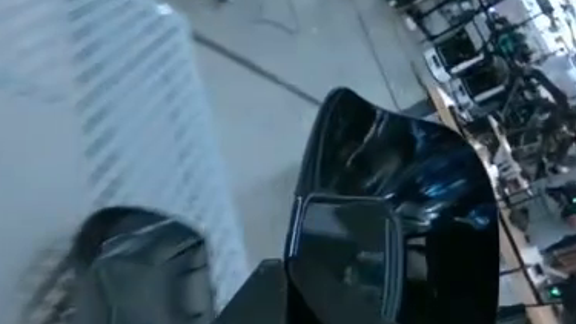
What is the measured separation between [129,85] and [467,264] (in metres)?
0.254

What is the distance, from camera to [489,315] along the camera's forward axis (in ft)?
0.458

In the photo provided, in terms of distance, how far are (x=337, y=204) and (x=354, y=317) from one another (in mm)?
50

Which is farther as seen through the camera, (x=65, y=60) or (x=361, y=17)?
(x=361, y=17)

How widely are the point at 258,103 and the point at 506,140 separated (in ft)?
4.207

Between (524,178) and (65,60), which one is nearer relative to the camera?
(65,60)

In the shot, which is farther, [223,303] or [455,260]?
[223,303]

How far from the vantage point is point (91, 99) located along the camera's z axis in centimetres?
29.0

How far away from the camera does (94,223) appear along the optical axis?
0.221 metres

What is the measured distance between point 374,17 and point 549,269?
367.1 cm

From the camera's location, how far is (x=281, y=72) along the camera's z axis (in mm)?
3174

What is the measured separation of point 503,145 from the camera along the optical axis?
265.4 cm

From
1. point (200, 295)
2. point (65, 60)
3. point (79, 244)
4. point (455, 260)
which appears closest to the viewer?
point (455, 260)

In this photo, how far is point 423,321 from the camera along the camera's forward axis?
13.1cm

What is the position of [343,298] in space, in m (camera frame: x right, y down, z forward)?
(0.009, 0.023, 0.083)

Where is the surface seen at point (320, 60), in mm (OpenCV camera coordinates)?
(226, -759, 3852)

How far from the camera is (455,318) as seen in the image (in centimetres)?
13.6

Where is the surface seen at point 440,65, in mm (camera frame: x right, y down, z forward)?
(1693, -1085, 5928)

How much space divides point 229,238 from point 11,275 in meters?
0.162

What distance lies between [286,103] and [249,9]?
26.39 inches

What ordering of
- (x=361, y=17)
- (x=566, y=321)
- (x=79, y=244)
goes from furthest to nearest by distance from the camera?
(x=361, y=17) → (x=566, y=321) → (x=79, y=244)

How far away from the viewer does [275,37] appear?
132.01 inches

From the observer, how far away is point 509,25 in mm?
5087
